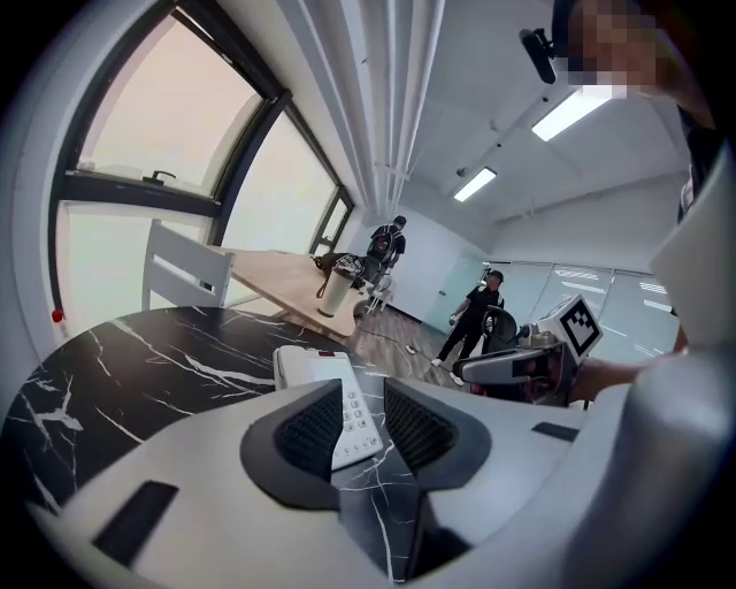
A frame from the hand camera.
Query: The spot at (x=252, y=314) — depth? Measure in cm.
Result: 45 centimetres
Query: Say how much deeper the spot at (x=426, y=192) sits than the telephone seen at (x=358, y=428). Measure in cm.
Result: 340 centimetres
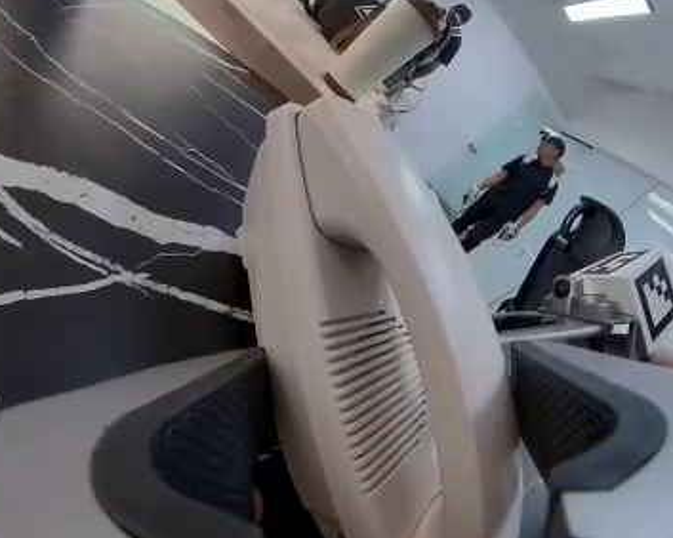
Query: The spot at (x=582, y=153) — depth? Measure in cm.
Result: 261 centimetres
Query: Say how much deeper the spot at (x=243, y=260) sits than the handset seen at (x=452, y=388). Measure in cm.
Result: 8 centimetres
